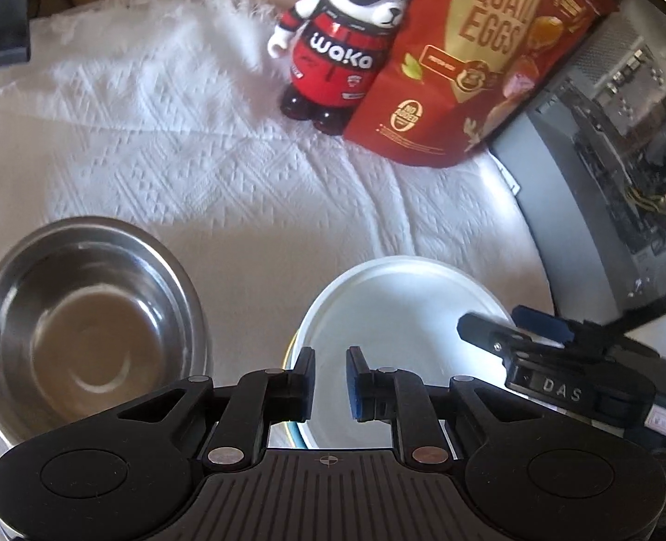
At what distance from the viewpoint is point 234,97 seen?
35.0 centimetres

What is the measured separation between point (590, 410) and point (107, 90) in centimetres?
48.3

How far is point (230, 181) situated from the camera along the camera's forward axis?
32.8 centimetres

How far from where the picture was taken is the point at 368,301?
0.20 meters

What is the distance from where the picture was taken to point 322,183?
36.7cm

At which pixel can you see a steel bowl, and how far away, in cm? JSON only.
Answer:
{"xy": [86, 318], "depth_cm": 21.5}

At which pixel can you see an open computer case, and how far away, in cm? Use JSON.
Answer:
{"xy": [614, 151], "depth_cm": 32.9}

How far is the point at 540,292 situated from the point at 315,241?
29.2cm

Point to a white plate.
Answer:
(401, 327)

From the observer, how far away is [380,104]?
36.1 centimetres

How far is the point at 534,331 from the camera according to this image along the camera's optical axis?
240mm

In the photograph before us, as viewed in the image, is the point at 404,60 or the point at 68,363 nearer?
the point at 68,363

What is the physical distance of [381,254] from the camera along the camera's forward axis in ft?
1.16

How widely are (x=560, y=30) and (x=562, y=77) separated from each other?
109mm

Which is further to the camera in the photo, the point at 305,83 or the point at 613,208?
the point at 613,208

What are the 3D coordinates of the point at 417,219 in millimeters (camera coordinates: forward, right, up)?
(402, 100, 61)

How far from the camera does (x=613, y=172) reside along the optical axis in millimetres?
333

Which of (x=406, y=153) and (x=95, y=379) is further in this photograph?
(x=406, y=153)

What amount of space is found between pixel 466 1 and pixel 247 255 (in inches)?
12.31

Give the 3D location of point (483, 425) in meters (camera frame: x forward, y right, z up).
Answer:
(0.068, 0.034, -0.035)
